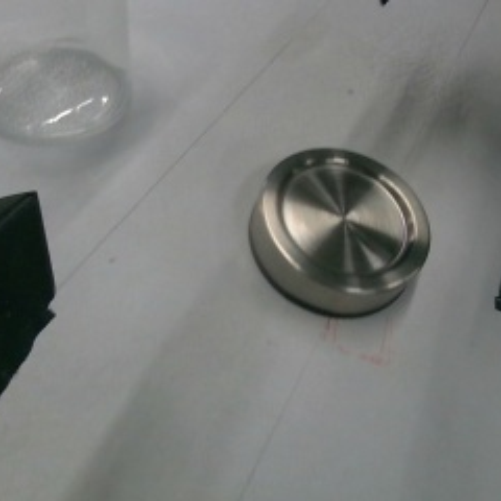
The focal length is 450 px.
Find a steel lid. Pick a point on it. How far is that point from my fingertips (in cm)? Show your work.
Where the fingertips would meet: at (268, 231), depth: about 10.8 cm
Steel lid: at (339, 226), depth: about 18.0 cm
Ahead = object depth - fingertip depth = 18.0 - 10.8 = 7.2 cm
Right of the fingertips: about 3.1 cm
Down from the fingertips: about -0.5 cm
Distance = sqrt(ahead^2 + right^2 + down^2) = sqrt(7.2^2 + 3.1^2 + (-0.5)^2) = 7.9 cm
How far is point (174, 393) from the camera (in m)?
0.153
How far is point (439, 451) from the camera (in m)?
0.158
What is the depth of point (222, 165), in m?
0.210
